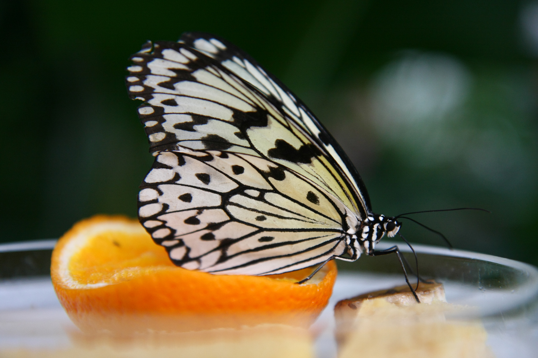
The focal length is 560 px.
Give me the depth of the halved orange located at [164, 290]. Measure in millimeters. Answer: Around 118 millimeters.
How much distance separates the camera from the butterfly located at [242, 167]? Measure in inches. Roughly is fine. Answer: The depth is 6 inches.
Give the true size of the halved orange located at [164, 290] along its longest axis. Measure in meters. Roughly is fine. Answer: Estimated 0.06 meters.
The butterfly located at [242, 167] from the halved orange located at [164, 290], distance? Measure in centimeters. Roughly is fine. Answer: About 5 centimeters apart.
